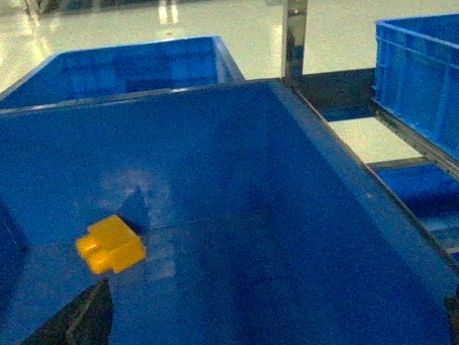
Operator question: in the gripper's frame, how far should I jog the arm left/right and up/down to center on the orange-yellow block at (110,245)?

Move 149 mm left and 189 mm down.

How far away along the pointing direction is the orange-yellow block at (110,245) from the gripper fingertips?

The orange-yellow block at (110,245) is 285 mm ahead.

